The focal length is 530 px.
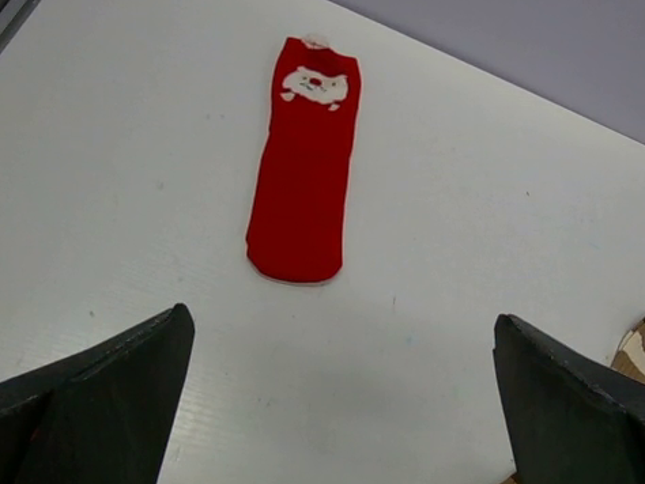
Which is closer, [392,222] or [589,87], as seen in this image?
[392,222]

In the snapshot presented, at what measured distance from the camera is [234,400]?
38.8 cm

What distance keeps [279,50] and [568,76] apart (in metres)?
0.318

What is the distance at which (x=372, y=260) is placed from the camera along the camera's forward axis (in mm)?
464

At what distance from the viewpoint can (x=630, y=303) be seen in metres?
0.521

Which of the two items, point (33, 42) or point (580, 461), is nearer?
point (580, 461)

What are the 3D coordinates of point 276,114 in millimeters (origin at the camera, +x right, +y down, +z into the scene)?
(-41, -116, 494)

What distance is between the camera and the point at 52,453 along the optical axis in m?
0.086

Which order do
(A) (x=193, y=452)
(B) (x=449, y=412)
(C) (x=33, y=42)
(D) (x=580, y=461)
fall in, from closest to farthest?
(D) (x=580, y=461) → (A) (x=193, y=452) → (B) (x=449, y=412) → (C) (x=33, y=42)

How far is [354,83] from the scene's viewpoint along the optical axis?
529mm

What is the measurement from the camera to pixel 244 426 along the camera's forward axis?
38.2 centimetres

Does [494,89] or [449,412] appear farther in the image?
[494,89]

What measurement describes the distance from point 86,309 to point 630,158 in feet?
1.962

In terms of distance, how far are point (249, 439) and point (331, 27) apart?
0.414 meters

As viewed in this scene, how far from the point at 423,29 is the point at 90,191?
1.241ft

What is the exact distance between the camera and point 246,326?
1.353ft

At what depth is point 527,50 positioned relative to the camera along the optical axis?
565 mm

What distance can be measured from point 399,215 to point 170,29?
0.895 feet

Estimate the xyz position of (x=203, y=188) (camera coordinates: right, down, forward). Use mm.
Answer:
(-98, -44, 451)

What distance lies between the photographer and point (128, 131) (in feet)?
1.493

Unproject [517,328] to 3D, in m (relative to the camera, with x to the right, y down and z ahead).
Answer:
(0.047, 0.021, 0.125)

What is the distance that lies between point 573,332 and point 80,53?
51.0 cm

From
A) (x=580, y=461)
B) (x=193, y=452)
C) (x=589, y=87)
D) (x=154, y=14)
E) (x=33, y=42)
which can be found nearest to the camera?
(x=580, y=461)
